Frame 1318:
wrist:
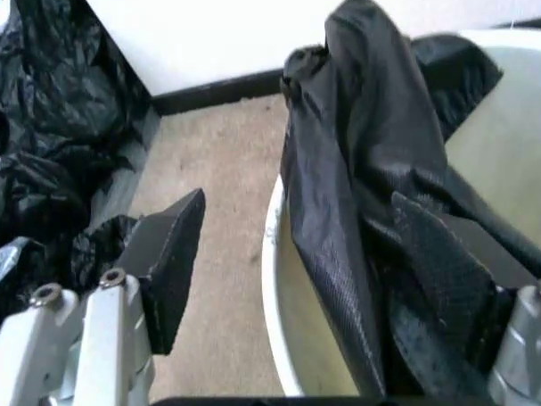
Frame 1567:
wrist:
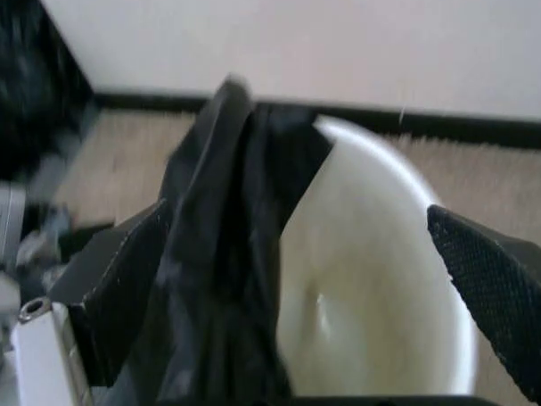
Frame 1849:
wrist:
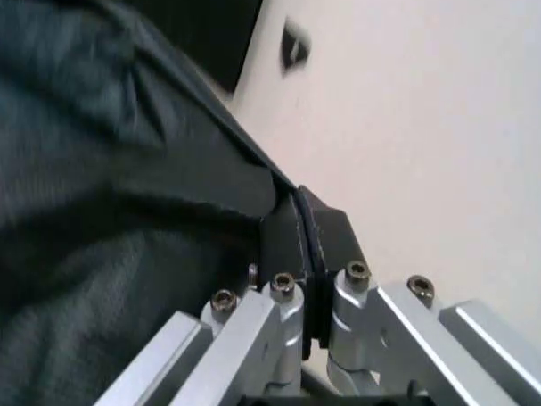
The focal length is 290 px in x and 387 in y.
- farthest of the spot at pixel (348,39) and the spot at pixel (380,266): The spot at pixel (380,266).
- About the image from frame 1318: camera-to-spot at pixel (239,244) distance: 56.3 centimetres.
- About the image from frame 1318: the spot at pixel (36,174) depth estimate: 61.1 centimetres.
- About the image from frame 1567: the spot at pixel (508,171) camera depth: 54.9 centimetres.
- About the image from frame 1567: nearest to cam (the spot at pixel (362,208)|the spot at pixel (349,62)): The spot at pixel (362,208).
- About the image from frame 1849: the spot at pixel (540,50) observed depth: 31.8 centimetres.
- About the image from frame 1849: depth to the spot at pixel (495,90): 34.7 centimetres.
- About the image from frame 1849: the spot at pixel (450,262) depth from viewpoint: 43.6 centimetres.
